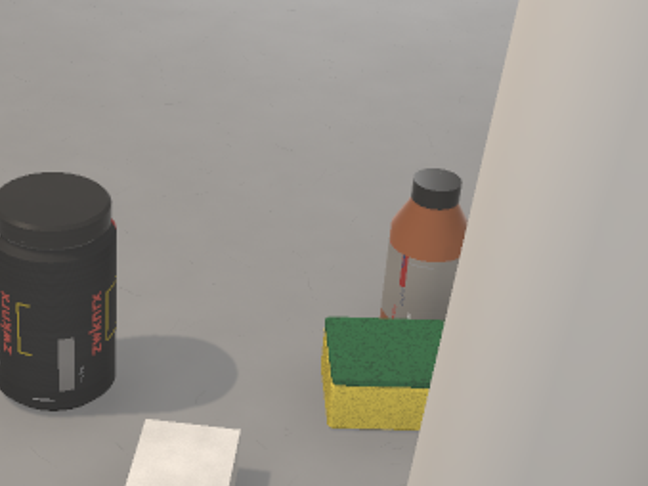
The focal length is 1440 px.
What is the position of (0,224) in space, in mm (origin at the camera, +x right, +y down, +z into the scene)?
(-177, -10, 783)

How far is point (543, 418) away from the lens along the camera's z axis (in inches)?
13.14

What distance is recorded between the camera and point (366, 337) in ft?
2.835

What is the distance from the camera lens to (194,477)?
75.3cm

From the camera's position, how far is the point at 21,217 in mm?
780

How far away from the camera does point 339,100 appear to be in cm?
124.2

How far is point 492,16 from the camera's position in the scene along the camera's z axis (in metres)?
1.439

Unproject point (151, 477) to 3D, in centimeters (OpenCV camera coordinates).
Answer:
(-9.0, 12.3, 75.0)

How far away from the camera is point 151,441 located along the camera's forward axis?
0.776m

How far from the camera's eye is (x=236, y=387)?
0.873 meters

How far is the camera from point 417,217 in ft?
2.921

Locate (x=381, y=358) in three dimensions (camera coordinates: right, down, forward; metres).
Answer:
(0.033, 0.068, 0.846)
